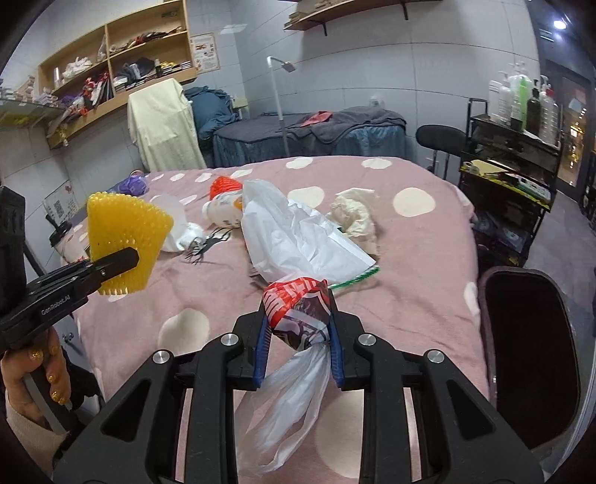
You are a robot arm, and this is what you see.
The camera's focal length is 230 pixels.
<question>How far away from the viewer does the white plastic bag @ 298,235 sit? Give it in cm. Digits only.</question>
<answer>13.8</answer>
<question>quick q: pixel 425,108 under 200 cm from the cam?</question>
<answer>yes</answer>
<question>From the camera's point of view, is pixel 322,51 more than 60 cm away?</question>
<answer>yes</answer>
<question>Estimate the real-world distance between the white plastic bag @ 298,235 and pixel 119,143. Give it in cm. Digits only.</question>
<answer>225.4</answer>
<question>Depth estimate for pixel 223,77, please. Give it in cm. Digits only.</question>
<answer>225.9</answer>
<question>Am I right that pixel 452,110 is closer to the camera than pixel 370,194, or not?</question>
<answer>no</answer>
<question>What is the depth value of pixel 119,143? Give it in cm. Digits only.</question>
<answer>144.3</answer>
